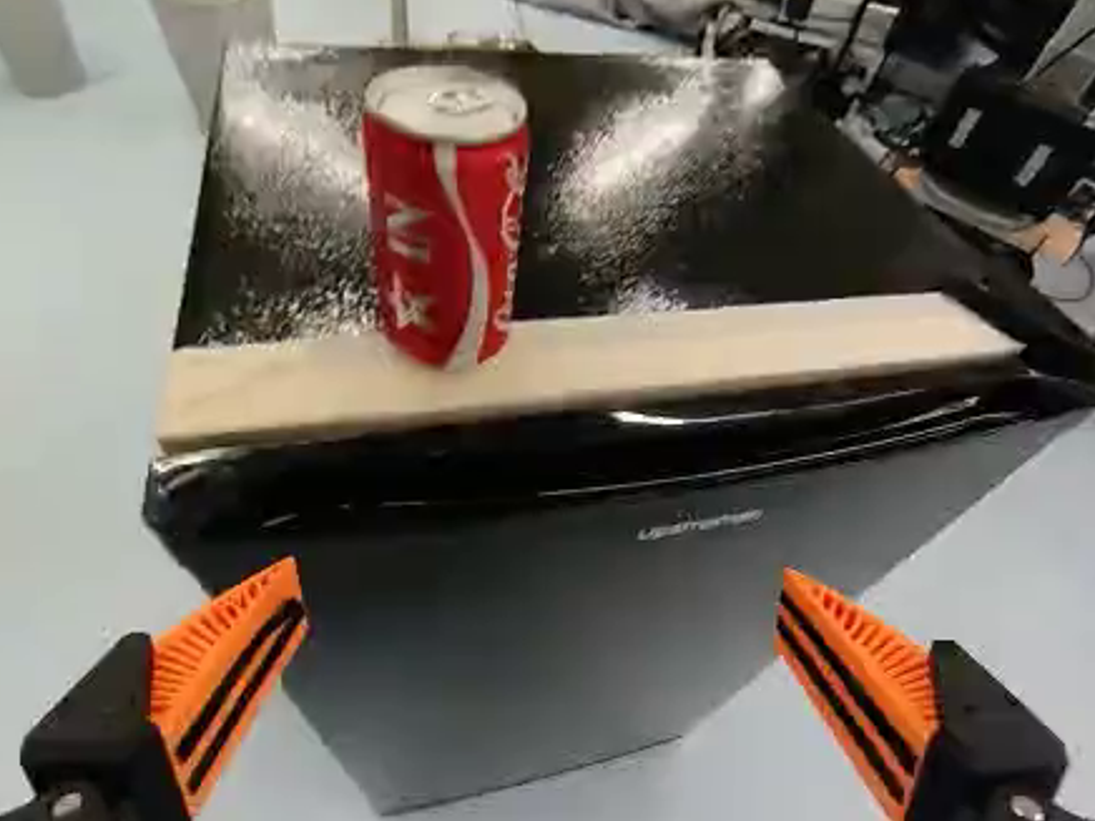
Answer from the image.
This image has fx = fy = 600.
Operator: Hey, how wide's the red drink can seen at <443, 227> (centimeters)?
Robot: 5.6
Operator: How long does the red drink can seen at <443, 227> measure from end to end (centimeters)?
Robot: 11.4
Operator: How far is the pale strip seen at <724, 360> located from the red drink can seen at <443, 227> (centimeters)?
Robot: 15.4
